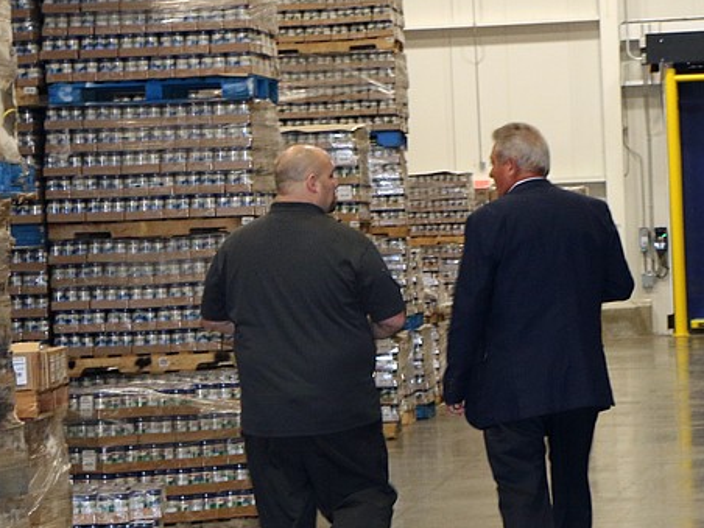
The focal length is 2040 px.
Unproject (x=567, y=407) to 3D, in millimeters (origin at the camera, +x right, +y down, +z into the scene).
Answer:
(712, 473, 6720)

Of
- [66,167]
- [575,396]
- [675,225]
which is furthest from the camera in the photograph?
[675,225]

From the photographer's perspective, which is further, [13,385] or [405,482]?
[405,482]

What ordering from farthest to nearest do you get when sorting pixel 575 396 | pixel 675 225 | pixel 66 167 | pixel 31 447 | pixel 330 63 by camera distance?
pixel 675 225
pixel 330 63
pixel 66 167
pixel 31 447
pixel 575 396

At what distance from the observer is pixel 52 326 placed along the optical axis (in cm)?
1096

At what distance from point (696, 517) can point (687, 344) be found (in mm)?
16221

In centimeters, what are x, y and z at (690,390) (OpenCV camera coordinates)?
(315, 117, 1889)

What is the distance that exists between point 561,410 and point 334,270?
3.04 feet

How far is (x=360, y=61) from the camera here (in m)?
16.4

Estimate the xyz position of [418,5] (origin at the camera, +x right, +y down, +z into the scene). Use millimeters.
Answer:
(926, -3605, 28654)

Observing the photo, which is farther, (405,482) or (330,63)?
(330,63)

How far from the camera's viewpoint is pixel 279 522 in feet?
23.2

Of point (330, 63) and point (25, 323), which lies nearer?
point (25, 323)

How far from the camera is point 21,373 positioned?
25.8 ft

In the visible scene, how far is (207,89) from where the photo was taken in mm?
10863

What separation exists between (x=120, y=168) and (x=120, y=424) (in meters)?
1.34

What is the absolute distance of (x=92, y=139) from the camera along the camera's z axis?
1090 centimetres

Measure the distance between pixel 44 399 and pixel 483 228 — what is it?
211 centimetres

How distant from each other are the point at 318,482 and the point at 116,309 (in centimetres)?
395

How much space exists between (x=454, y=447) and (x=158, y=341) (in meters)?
4.63

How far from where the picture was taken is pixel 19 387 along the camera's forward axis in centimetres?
786

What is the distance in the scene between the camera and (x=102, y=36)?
432 inches

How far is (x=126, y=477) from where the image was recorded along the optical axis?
34.7 ft
